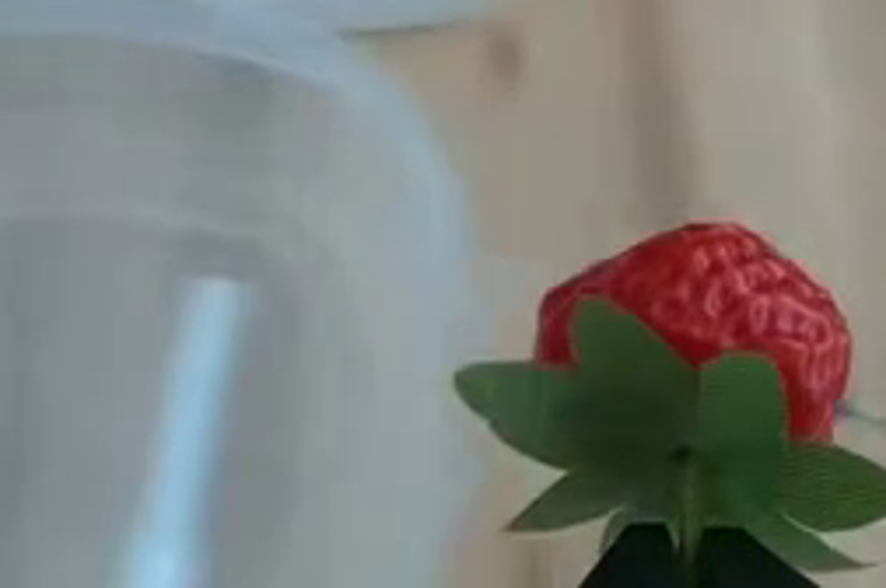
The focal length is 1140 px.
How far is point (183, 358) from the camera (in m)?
0.273
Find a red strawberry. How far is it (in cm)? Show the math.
Location: (705, 281)
Endpoints: (579, 275), (847, 356)
Apparent size = √((847 - 579)² + (356 - 275)²) = 280 px
True size ≈ 3.1 cm
Distance from the camera = focal length · true size / apparent size = 1140 · 3.1 / 280 = 12.6 cm
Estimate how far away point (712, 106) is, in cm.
31.6
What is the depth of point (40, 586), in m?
0.253
